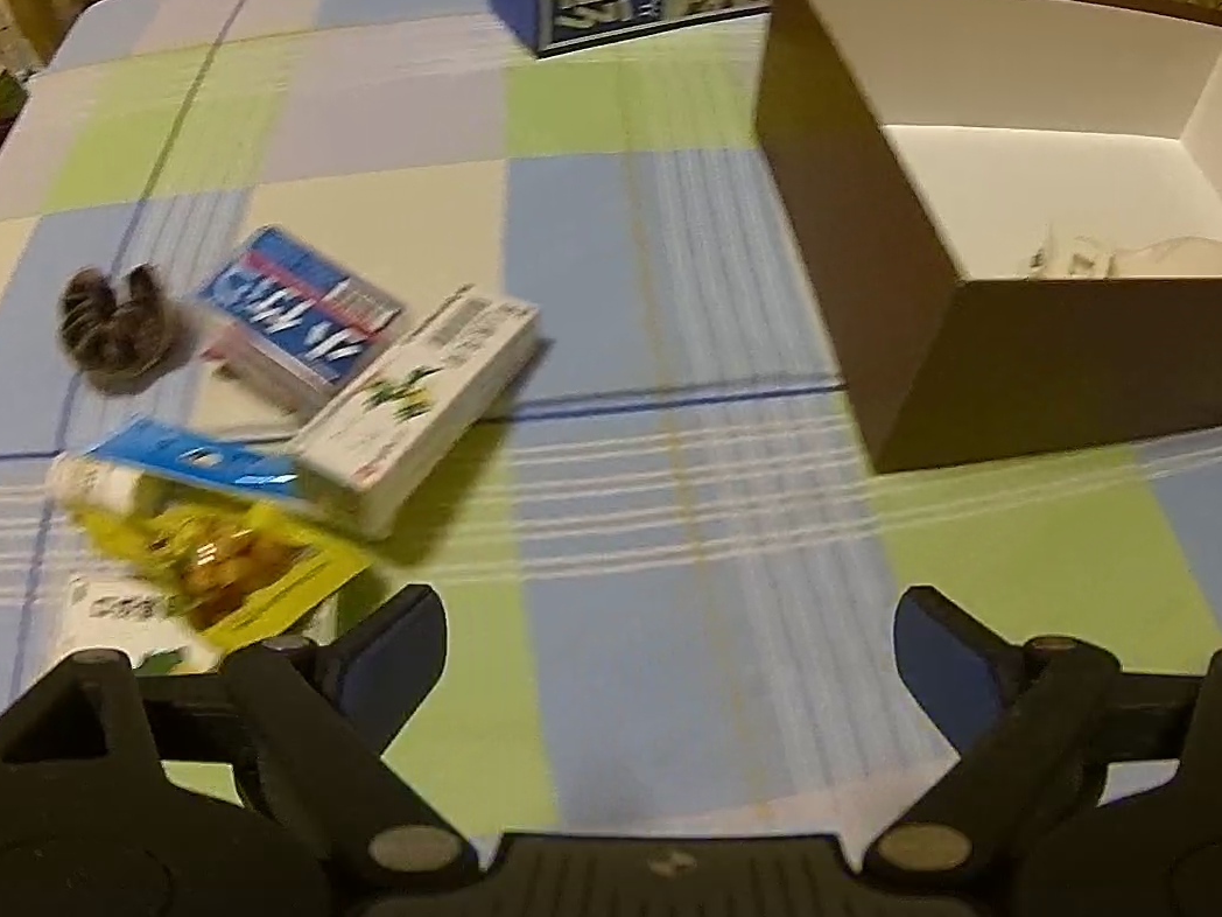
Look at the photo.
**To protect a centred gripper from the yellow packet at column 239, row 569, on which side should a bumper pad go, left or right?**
Left

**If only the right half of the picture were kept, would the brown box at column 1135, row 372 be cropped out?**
No

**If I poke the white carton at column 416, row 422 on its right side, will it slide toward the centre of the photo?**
No

